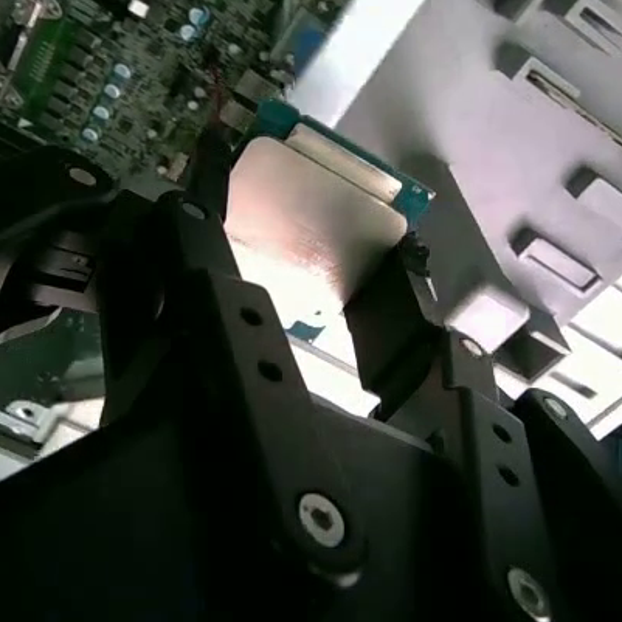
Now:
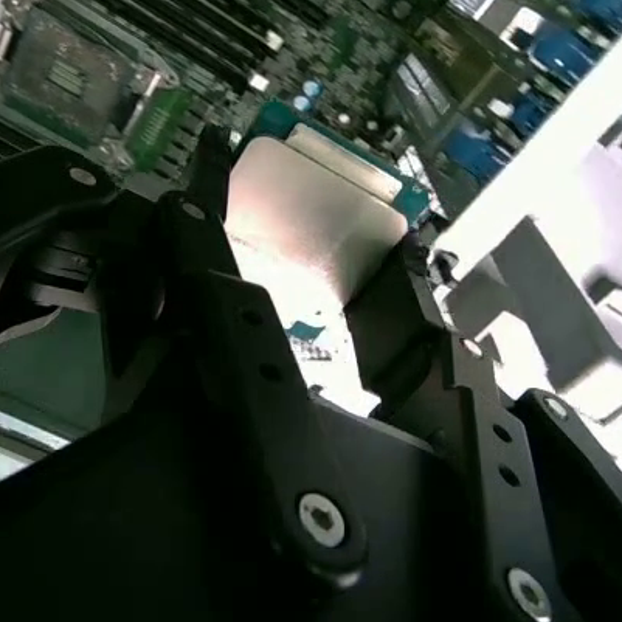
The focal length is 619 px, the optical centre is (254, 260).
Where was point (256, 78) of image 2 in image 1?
[136, 3]
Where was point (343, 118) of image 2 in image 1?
[234, 49]
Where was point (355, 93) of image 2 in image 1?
[247, 24]
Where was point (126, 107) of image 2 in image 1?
[8, 39]
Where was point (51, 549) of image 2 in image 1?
on the gripper
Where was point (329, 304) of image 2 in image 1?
moved
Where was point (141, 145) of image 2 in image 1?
[30, 81]
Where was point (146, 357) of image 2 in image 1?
on the gripper
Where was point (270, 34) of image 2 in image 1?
out of view
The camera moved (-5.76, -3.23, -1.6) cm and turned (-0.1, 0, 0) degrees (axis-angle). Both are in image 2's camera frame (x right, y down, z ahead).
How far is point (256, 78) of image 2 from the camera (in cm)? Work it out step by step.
Same point in image 1: (136, 3)
Lens distortion: small
Corrected for the turn = (136, 3) rotated by (0.1, 0, 0) degrees = (136, 2)
Shift in x = 136 - 256 = -120 px
Pixels from centre = 136 - 254 = -118 px
Depth = (focal length × move right - pixels from centre × move ahead) / shift = (619 × (-5.76) - (-118) × (-1.6)) / (-120) = (-3565.44 - 188.8) / (-120) = -3754.24 / (-120) = 31.3 cm
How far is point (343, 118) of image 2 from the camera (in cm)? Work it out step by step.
Same point in image 1: (234, 49)
Lens distortion: small
Corrected for the turn = (234, 49) rotated by (0.1, 0, 0) degrees = (234, 48)
Shift in x = 234 - 343 = -109 px
Pixels from centre = 234 - 254 = -20 px
Depth = (focal length × move right - pixels from centre × move ahead) / shift = (619 × (-5.76) - (-20) × (-1.6)) / (-109) = (-3565.44 - 32) / (-109) = -3597.44 / (-109) = 33.0 cm
